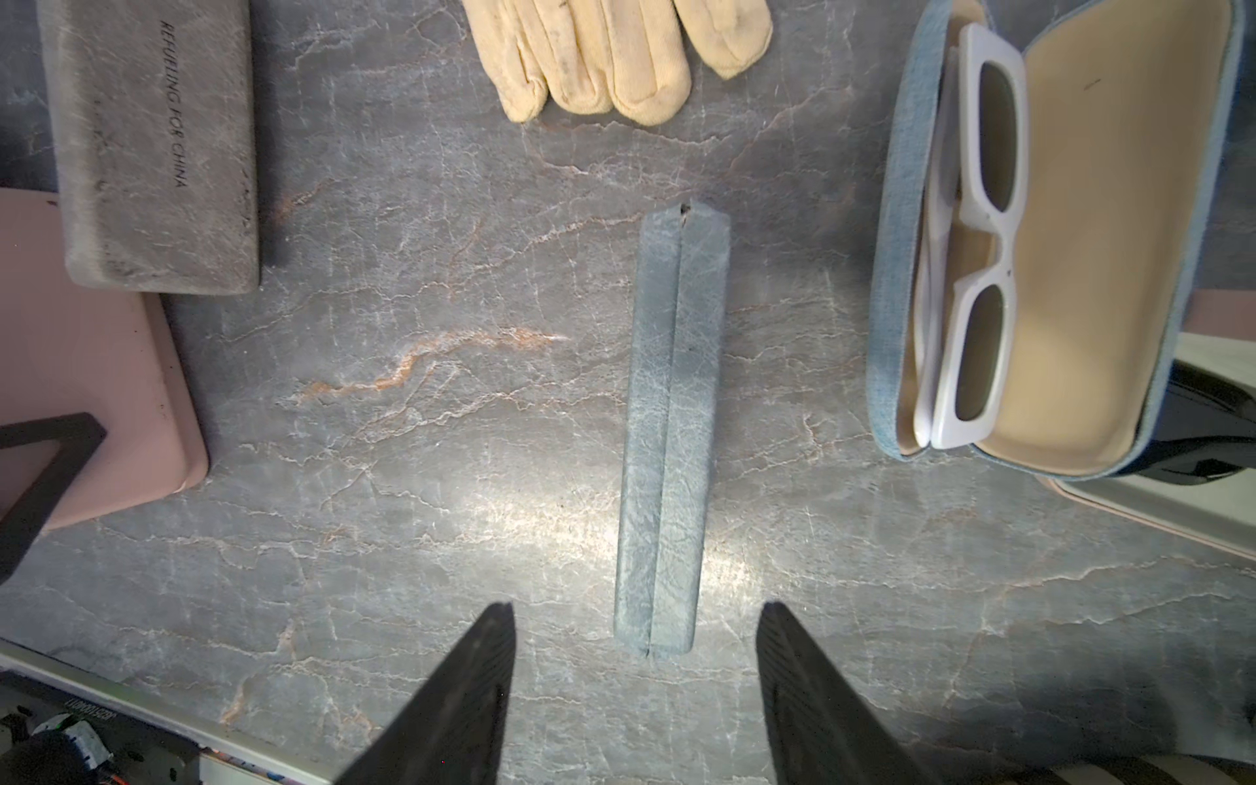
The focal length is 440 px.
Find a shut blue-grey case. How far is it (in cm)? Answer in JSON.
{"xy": [668, 420], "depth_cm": 16.2}
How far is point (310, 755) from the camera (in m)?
0.300
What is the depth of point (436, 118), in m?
0.232
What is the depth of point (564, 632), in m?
0.253
